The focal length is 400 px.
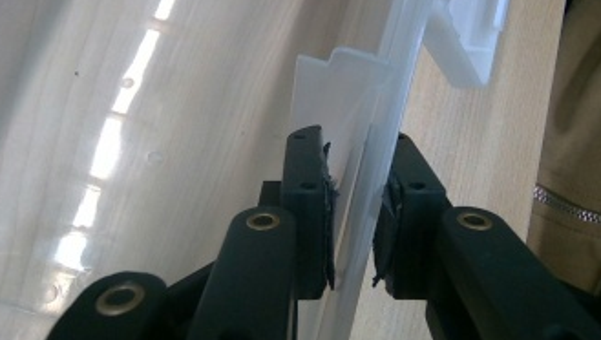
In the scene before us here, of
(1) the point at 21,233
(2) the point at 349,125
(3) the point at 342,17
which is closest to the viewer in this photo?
(2) the point at 349,125

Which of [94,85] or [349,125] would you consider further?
[94,85]

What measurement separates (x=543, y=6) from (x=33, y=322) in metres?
0.28

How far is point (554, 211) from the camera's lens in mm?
215

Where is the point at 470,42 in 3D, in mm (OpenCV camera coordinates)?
(55, -41, 126)

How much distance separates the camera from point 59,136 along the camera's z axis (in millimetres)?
173

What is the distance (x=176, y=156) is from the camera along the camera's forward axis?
17.5 centimetres

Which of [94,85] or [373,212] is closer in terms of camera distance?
[373,212]

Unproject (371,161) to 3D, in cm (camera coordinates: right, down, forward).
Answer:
(1.4, -0.2, 7.6)

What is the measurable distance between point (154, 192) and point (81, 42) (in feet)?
0.25

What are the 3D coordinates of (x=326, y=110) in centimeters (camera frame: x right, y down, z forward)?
(0.6, -1.3, 8.9)

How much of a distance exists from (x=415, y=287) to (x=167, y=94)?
145mm

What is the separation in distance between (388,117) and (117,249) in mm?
137

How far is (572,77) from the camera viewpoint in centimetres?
22.7

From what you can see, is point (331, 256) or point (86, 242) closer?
point (331, 256)

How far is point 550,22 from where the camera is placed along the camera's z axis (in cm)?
19.8

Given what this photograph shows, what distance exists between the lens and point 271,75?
184 mm

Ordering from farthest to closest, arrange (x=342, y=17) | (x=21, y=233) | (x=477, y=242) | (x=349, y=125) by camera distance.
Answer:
(x=342, y=17) > (x=21, y=233) > (x=349, y=125) > (x=477, y=242)

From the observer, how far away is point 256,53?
18.5 cm

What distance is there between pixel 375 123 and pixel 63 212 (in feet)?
0.49

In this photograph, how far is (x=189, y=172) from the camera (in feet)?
0.57

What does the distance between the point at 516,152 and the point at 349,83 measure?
0.460 ft

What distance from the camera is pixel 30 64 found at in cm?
17.8
